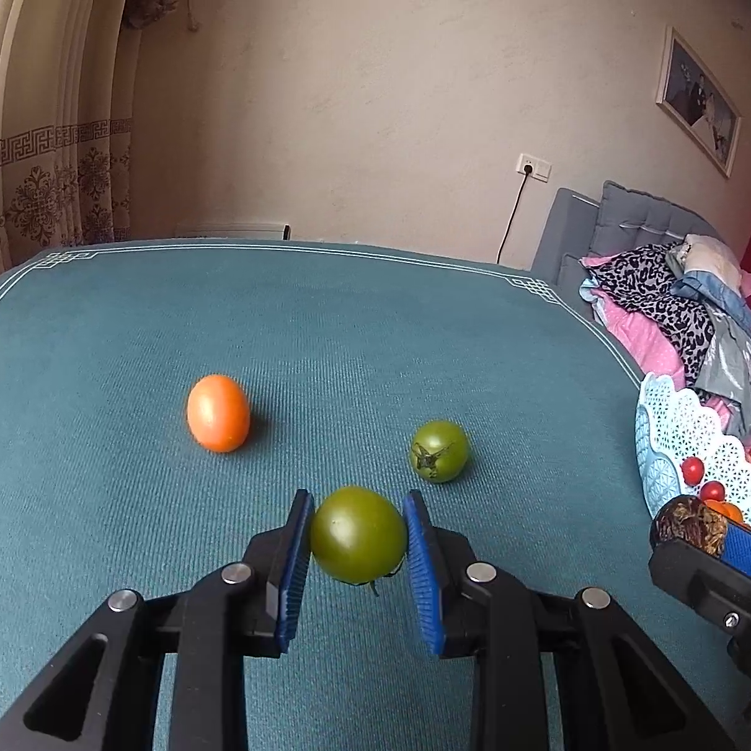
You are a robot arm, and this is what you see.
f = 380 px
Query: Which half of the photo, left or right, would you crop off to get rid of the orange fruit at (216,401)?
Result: Left.
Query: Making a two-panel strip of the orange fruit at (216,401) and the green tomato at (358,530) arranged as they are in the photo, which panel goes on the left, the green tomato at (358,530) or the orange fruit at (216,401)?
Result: The orange fruit.
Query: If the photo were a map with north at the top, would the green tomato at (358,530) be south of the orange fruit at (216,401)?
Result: Yes.
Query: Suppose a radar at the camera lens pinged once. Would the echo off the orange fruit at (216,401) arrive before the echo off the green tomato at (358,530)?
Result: No.
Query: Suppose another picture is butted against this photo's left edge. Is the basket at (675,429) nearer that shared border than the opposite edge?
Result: No.
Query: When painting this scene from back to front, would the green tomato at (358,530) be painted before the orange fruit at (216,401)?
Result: No.
